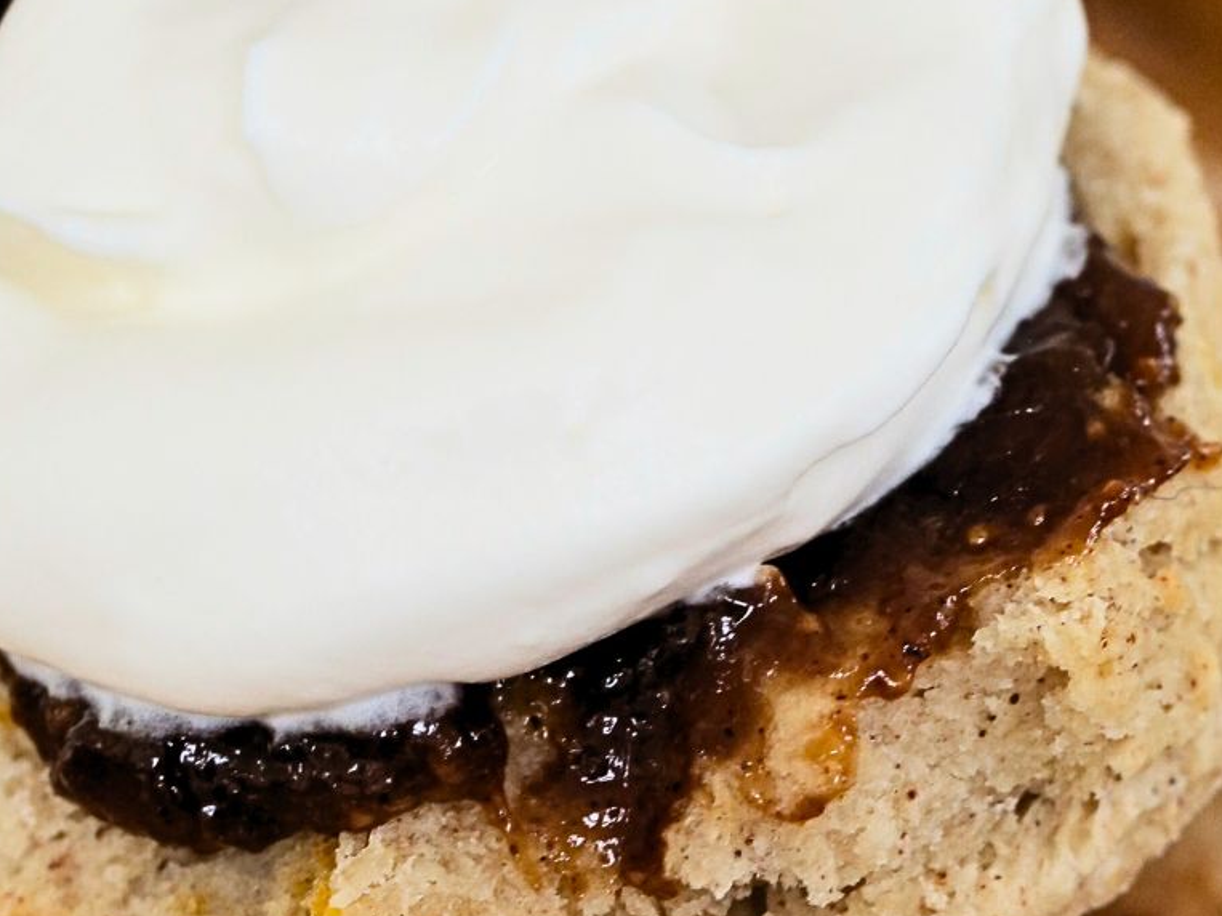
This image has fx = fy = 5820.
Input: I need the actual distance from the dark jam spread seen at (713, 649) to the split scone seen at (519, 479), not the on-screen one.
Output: 0.014 m
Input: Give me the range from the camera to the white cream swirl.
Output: 0.250 m
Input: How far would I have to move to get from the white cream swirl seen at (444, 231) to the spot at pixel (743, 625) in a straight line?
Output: 0.021 m
